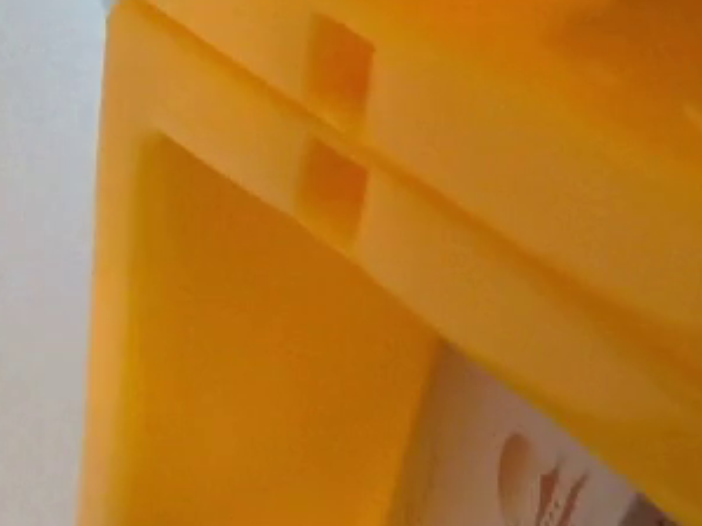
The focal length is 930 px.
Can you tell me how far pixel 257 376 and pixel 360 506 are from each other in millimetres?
44

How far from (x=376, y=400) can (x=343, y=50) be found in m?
0.079

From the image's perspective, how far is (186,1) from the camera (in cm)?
7.6

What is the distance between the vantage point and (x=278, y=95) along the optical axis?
0.235 feet

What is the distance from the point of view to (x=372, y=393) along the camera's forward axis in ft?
0.442

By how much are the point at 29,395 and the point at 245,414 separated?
15.4 cm

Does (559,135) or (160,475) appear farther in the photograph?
(160,475)

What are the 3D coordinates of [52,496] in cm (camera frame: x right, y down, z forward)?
(-8.2, 6.4, 25.9)

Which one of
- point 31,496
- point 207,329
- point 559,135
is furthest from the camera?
point 31,496

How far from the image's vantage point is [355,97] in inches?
2.63

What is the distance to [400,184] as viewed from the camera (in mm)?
67

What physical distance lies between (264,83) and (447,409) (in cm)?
7.6

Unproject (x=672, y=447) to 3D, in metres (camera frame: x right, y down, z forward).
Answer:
(0.021, 0.012, 0.058)

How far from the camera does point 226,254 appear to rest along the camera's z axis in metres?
0.101

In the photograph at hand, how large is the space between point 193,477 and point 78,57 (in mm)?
178

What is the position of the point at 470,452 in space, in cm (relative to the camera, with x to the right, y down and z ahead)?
(1.7, 2.7, 13.1)

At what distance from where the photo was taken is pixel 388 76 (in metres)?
0.064

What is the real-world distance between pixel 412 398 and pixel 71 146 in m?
0.160

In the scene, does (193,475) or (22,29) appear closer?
(193,475)

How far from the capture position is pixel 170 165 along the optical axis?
0.295 ft

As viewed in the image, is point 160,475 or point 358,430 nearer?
point 160,475

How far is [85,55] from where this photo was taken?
268mm

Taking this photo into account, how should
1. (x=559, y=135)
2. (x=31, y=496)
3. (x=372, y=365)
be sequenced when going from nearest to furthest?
1. (x=559, y=135)
2. (x=372, y=365)
3. (x=31, y=496)
